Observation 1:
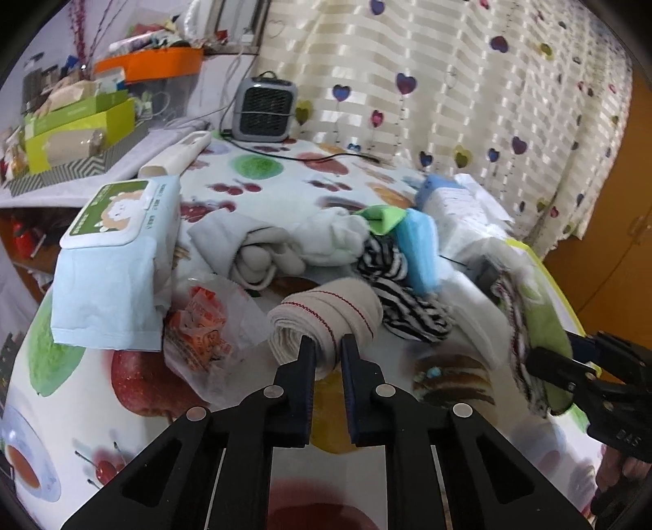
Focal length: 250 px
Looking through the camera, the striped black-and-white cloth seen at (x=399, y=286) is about 8 inches away.
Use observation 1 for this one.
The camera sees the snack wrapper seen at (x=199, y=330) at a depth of 5 inches.
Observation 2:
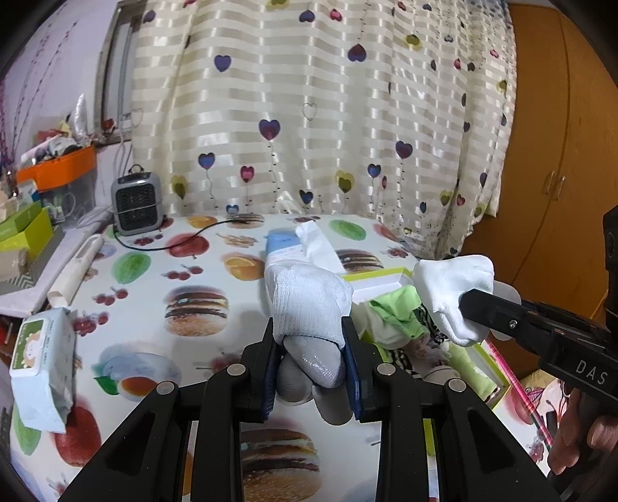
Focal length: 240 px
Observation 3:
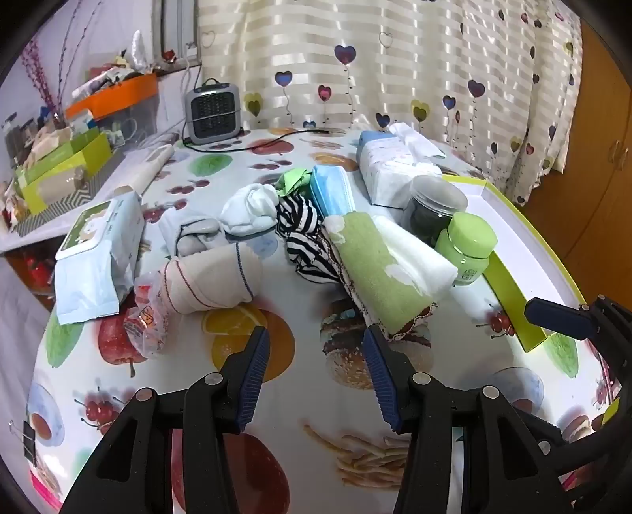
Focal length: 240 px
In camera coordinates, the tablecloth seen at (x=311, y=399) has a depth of 6 inches.
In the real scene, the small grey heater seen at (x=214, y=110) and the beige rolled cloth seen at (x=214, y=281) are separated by 17 inches, point to point.
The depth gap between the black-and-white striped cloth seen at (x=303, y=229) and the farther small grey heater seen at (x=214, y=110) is 7 inches.
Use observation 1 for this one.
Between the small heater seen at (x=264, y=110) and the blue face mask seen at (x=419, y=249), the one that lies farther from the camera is the small heater.
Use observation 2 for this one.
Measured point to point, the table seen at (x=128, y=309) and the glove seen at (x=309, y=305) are 13 inches apart.
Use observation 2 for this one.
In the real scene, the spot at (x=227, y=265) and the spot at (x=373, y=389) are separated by 14 inches, point to point.
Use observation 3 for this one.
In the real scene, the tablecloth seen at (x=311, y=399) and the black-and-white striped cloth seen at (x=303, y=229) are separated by 6 inches, point to point.
